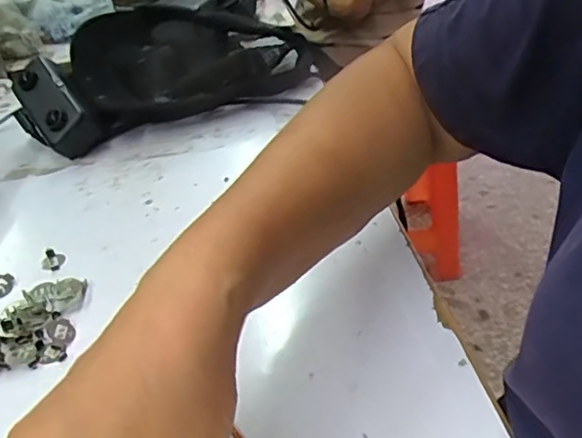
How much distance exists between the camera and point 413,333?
12.58 inches

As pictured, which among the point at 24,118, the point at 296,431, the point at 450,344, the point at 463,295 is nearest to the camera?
the point at 296,431

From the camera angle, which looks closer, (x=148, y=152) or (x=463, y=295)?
(x=148, y=152)

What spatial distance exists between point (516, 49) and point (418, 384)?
0.17 metres

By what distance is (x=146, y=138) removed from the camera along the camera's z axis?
1.778 ft

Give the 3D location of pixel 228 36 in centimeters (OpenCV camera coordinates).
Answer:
(-7.4, -21.7, 68.0)

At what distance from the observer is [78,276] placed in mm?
385

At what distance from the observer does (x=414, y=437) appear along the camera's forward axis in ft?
0.89

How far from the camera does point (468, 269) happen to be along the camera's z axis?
4.870 ft

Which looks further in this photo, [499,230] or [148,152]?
[499,230]

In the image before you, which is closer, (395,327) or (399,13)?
(395,327)

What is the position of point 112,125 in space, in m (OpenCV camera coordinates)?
(-0.167, -0.087, 0.539)

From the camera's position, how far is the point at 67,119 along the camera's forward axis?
50.1cm

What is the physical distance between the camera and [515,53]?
263mm

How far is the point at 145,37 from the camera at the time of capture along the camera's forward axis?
61.2 centimetres

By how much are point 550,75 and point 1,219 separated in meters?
0.42

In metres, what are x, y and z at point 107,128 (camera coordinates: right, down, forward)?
(-0.171, -0.084, 0.535)

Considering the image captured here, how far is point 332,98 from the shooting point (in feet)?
1.02

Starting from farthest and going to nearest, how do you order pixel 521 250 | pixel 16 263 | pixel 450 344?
pixel 521 250
pixel 16 263
pixel 450 344

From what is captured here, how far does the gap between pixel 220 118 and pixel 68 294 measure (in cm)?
25.1

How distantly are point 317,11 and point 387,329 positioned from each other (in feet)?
3.07

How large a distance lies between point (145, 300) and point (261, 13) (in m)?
0.69

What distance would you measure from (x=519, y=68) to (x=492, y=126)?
3.4 cm
